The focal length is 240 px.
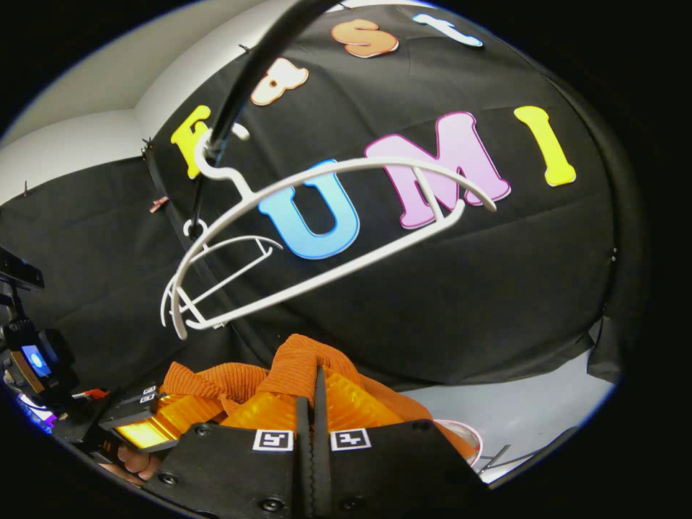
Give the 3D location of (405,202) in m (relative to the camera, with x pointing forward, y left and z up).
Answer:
(0.662, -0.183, 0.194)

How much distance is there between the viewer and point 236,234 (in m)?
0.82

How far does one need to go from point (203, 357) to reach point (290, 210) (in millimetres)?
863

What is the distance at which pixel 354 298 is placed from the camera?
838mm

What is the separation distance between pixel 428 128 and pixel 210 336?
1.21m

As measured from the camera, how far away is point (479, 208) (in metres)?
0.61

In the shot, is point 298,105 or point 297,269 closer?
point 298,105

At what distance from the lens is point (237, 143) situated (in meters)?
0.70

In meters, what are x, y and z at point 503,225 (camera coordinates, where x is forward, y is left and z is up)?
(0.602, -0.509, 0.124)

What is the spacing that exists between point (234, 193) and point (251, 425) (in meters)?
0.87

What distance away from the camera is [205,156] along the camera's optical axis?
0.17 metres

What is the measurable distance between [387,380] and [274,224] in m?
0.99

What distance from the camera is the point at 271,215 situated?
783 millimetres

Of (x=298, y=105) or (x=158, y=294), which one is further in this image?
(x=158, y=294)

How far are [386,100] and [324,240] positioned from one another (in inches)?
22.86

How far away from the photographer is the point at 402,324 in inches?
32.83

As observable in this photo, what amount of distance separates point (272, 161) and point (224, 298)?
72.1 centimetres

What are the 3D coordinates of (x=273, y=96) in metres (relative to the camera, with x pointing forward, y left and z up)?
(0.595, 0.223, 0.668)

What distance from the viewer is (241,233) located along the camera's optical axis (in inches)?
32.44

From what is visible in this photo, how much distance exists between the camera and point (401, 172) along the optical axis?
62.7 centimetres

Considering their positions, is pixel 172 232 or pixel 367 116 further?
pixel 172 232
